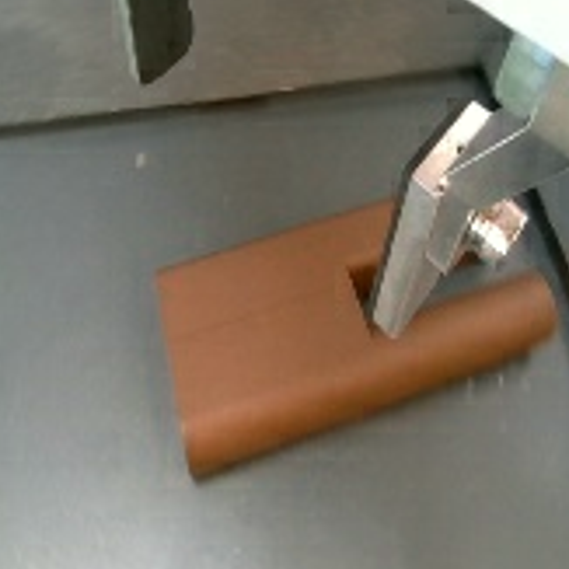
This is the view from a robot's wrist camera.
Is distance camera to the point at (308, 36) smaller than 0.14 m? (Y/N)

N

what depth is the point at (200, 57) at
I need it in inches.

10.8 in

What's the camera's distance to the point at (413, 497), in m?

0.211 m

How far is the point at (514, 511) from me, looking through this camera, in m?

0.211 m

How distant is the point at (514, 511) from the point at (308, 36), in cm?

18.9 cm

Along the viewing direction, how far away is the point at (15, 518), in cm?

19.6 cm

